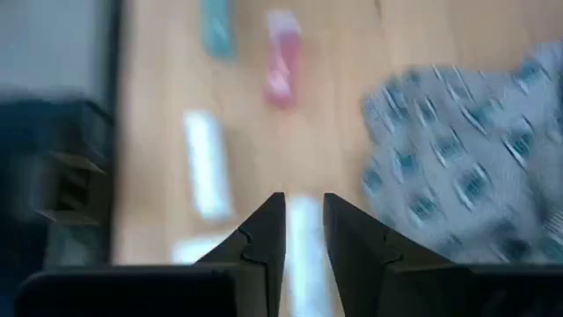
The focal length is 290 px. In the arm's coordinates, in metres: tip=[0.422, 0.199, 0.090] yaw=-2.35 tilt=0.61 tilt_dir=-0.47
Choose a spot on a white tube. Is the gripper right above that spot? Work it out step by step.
White tube: at (301, 232)
Spot straight below the gripper: (324, 212)
Error right in the image ≈ -0.017 m
Error up in the image ≈ -0.014 m
Image right, in the arm's axes = (cos(yaw), sin(yaw)) = (cos(-2.35), sin(-2.35)) = (-0.703, -0.711)
Image up, in the arm's axes = (-sin(yaw), cos(yaw)) = (0.711, -0.703)
Move = error right × image right + error up × image up = -0.017 × (-0.703, -0.711) + (-0.014) × (0.711, -0.703) = (0.002, 0.022) m
New position = tip + move = (0.422, 0.199) + (0.002, 0.022) = (0.424, 0.221) m
Length of the move = √(0.002² + 0.022²) = 0.022 m
Lined up (within 0.02 m)? 0.022 ≥ 0.02, so no
